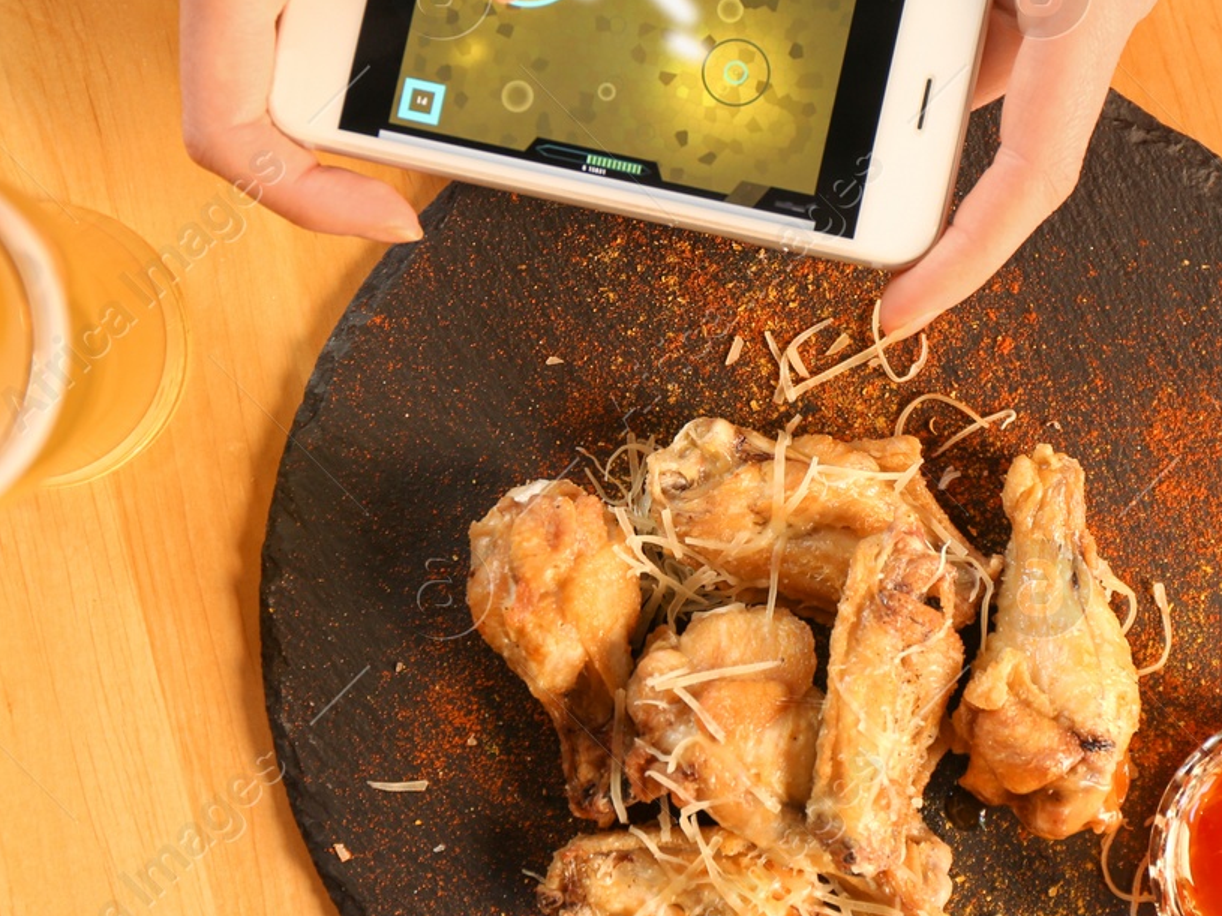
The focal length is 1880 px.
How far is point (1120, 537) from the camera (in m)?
0.443
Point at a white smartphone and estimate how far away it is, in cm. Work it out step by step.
Position in the image: (645, 57)
Edge pixels: (285, 14), (969, 93)
Size in pixels = sqrt((969 - 285)^2 + (93 - 14)^2) = 689 px
True size ≈ 14.5 cm
Depth = focal length * true size / size in pixels = 1880 * 14.5 / 689 = 39.6 cm
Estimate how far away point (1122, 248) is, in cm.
44.5
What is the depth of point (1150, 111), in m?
0.449
